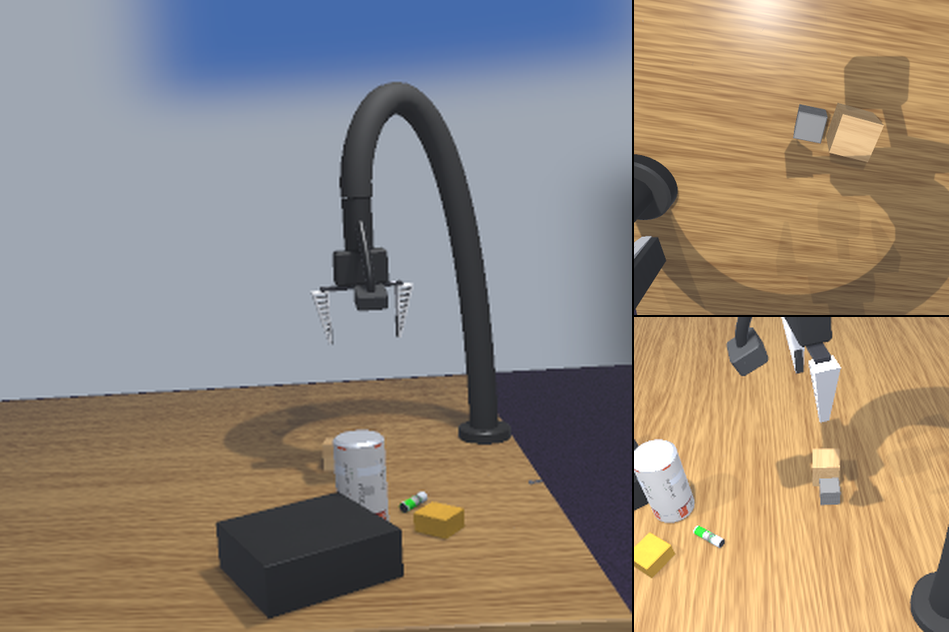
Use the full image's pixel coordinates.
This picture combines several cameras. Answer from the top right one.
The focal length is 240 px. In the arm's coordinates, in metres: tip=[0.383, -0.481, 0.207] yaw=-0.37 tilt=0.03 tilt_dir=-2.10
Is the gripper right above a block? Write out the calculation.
Block: pixel (810, 124)
Where the gripper would land: (807, 98)
Offset right in the picture ≈ 0.002 m
Offset up in the picture ≈ -0.021 m
Picture right, in the arm's axes = (cos(yaw), sin(yaw)) = (cos(-0.37), sin(-0.37)) = (0.932, -0.362)
Picture up, in the arm's axes = (-sin(yaw), cos(yaw)) = (0.362, 0.932)
Move = offset right × picture right + offset up × picture up = 0.002 × (0.932, -0.362) + (-0.021) × (0.362, 0.932) = (-0.006, -0.020) m
Goal = tip + move = (0.383, -0.481) + (-0.006, -0.020) = (0.377, -0.501) m
Length of the move = √((-0.006)² + (-0.020)²) = 0.021 m
Lined up (within 0.02 m)? 0.021 ≥ 0.02, so no
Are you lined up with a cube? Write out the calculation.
Cube: pixel (853, 132)
Where the gripper would land: (807, 98)
Offset right in the picture ≈ 0.046 m
Offset up in the picture ≈ -0.026 m
Picture right, in the arm's axes = (cos(yaw), sin(yaw)) = (cos(-0.37), sin(-0.37)) = (0.932, -0.362)
Picture up, in the arm's axes = (-sin(yaw), cos(yaw)) = (0.362, 0.932)
Move = offset right × picture right + offset up × picture up = 0.046 × (0.932, -0.362) + (-0.026) × (0.362, 0.932) = (0.033, -0.041) m
Goal = tip + move = (0.383, -0.481) + (0.033, -0.041) = (0.416, -0.522) m
Length of the move = √(0.033² + (-0.041)²) = 0.053 m
Lined up (within 0.02 m)? 0.053 ≥ 0.02, so no
